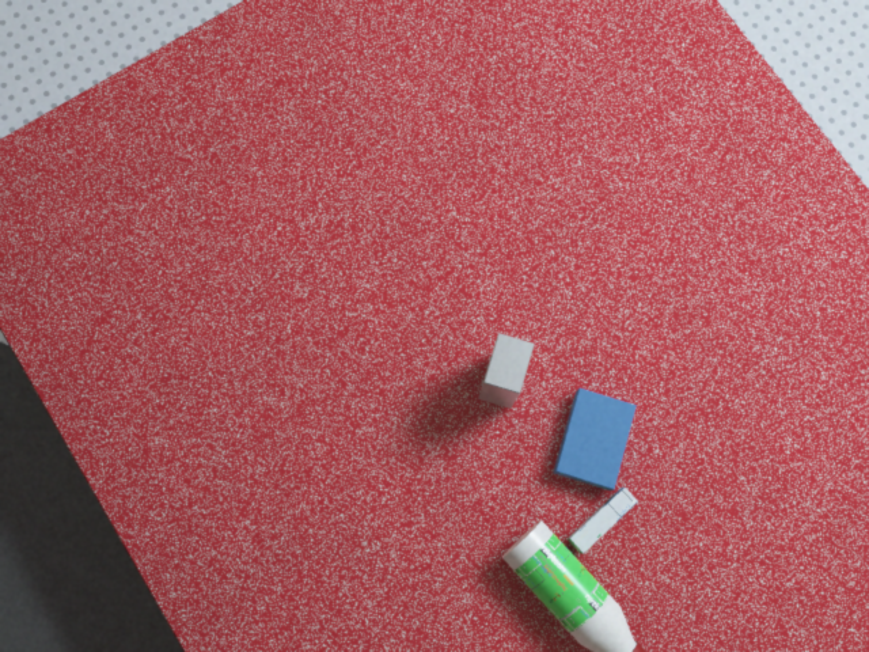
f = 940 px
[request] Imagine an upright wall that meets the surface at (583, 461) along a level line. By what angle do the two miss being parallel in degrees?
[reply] 90
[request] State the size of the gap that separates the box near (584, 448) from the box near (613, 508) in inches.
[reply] 0.2
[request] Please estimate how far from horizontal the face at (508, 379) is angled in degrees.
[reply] 0
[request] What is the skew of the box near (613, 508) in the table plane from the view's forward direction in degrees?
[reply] 47
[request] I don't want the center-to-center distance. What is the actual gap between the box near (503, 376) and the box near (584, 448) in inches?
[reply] 2.2
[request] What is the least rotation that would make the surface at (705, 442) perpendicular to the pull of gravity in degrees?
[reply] 0
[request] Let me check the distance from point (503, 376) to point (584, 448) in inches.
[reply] 4.8
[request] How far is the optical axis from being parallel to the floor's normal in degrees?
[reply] 13
